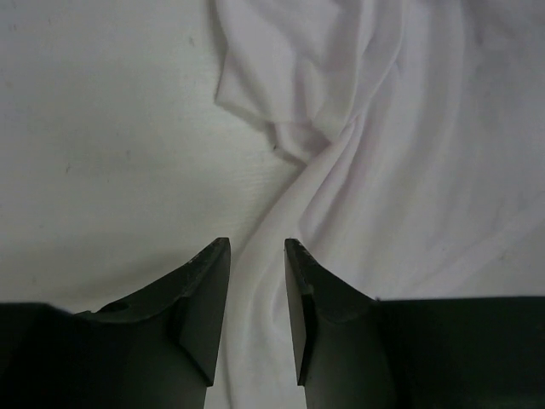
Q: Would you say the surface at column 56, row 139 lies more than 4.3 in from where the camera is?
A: yes
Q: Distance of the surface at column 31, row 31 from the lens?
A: It's 6.1 in away.
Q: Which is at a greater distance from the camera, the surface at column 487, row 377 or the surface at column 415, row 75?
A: The surface at column 415, row 75 is further away.
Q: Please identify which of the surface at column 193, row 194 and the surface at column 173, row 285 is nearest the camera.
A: The surface at column 173, row 285 is in front.
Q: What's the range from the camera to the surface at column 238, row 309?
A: Estimated at 7.8 in.
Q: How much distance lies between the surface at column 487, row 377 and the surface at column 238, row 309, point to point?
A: Estimated: 7.1 in.
